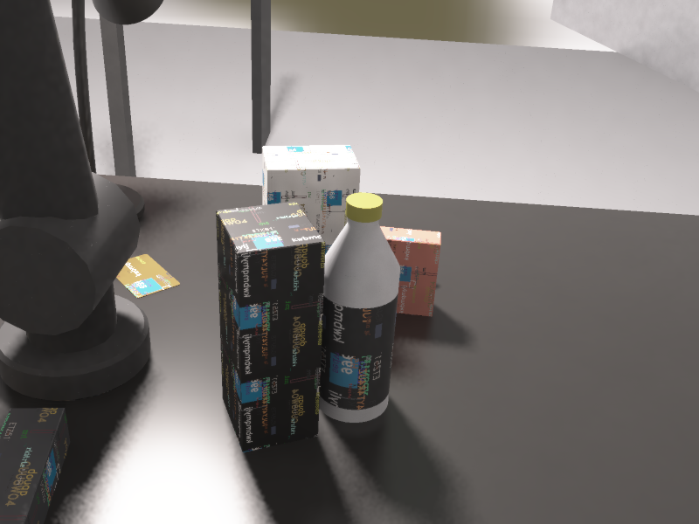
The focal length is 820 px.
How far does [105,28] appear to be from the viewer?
237.3 centimetres

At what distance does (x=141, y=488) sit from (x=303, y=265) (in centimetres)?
22.7

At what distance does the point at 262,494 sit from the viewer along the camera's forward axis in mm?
663

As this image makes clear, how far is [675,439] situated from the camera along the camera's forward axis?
74.6 centimetres

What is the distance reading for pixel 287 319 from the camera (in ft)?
2.136

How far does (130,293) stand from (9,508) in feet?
1.176

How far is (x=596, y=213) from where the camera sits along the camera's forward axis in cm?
115.5

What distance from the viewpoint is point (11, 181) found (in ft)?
2.204

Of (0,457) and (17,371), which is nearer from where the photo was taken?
(0,457)

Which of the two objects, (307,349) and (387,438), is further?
(387,438)

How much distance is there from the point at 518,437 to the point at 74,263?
41.7 centimetres

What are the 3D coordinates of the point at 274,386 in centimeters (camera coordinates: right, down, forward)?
(-6.2, 10.4, 68.0)

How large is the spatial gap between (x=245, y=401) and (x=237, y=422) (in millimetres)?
40

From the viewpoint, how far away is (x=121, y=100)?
2.479 metres

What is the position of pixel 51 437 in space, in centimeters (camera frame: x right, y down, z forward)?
(-23.8, 14.0, 65.3)

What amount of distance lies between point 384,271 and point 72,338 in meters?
0.299

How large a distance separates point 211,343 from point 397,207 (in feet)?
1.315

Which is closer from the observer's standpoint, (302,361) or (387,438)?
(302,361)

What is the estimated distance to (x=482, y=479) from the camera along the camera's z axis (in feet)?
2.262

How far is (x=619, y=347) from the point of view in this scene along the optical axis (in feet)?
2.855

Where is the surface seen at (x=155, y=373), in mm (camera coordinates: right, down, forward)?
(-188, 108, 793)
